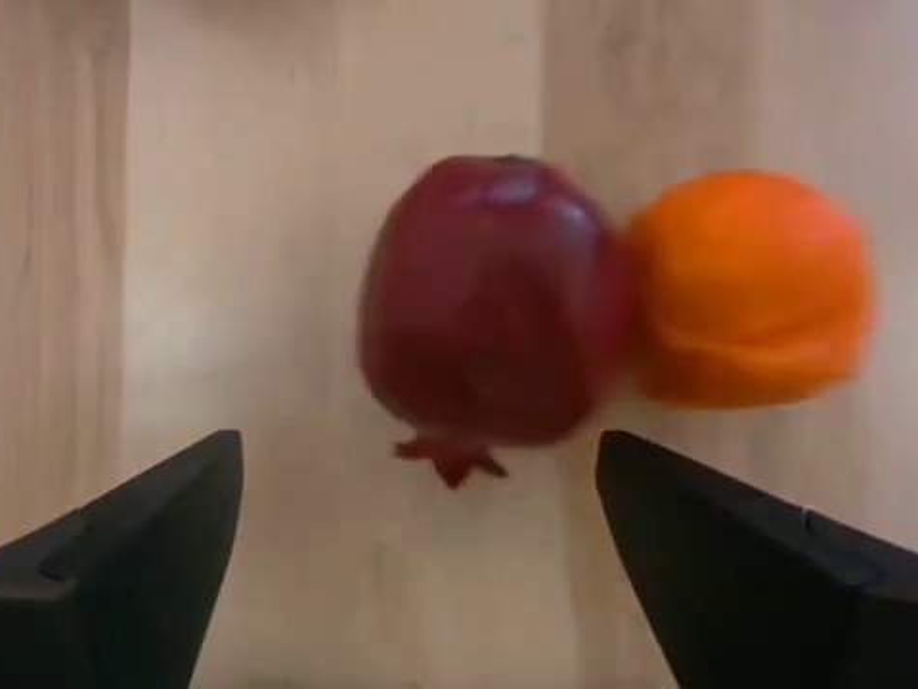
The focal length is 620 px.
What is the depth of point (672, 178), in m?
0.135
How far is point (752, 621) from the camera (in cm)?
7.0
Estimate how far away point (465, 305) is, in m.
0.090
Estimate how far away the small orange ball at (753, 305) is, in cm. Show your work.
Real size ≈ 3.9 cm
Opposite edges: (738, 171), (765, 405)
Apparent size = √((765 - 738)² + (405 - 171)²) = 236 px
Depth = focal length · real size / apparent size = 620 · 3.9 / 236 = 10.2 cm
